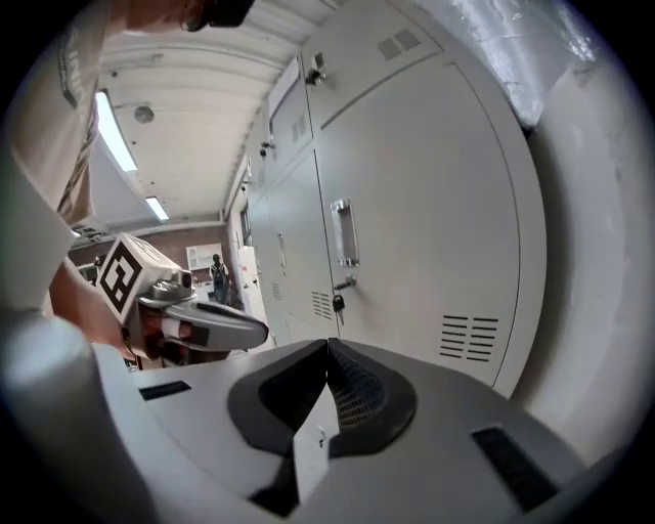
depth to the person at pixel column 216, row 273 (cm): 330.9
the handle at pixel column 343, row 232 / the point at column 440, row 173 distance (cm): 16.6
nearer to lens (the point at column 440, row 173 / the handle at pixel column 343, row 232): point at column 440, row 173
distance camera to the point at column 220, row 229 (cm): 365.0
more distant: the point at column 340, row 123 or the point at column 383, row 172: point at column 340, row 123
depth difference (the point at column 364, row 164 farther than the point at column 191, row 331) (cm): 9.8
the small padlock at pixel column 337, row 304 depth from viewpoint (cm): 24.2
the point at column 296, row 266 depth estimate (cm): 42.8
